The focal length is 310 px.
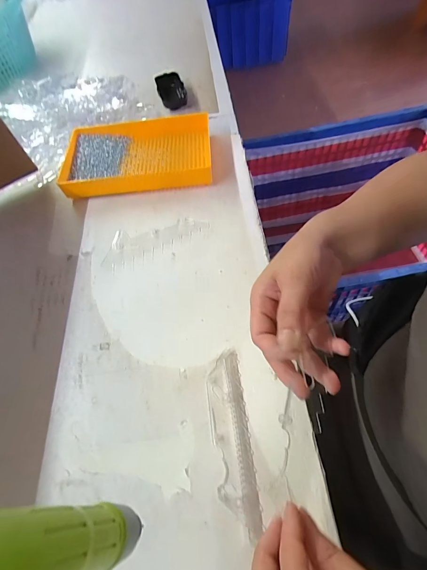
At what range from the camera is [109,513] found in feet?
0.579

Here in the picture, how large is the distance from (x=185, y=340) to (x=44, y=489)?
197 mm

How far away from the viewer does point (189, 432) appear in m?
0.315

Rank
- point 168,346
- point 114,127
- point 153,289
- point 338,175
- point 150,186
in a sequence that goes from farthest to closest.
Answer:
point 338,175 → point 114,127 → point 150,186 → point 153,289 → point 168,346

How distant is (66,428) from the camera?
324 millimetres

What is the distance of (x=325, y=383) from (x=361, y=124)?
1072 mm

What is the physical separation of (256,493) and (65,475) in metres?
0.186

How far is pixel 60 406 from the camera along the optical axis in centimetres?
33.8

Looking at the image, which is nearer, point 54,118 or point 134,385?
point 134,385

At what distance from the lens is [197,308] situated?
0.386 metres

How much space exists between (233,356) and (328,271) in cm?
13.9

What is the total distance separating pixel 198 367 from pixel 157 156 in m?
0.367

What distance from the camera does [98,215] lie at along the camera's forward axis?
481 mm

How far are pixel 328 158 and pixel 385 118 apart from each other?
204 mm

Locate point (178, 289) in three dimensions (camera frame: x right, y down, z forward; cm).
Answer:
(-4.6, 0.5, 40.2)

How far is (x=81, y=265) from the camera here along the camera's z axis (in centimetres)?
43.6

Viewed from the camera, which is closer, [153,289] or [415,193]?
[415,193]

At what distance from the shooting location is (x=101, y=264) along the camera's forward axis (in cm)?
43.2

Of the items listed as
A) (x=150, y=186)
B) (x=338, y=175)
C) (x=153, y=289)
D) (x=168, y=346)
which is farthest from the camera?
(x=338, y=175)

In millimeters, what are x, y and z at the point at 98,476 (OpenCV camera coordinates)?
(-112, 185, 300)

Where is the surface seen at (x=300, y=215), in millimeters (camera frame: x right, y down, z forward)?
(378, -301, 1341)

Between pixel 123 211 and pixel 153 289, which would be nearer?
pixel 153 289

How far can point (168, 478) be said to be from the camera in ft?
0.966
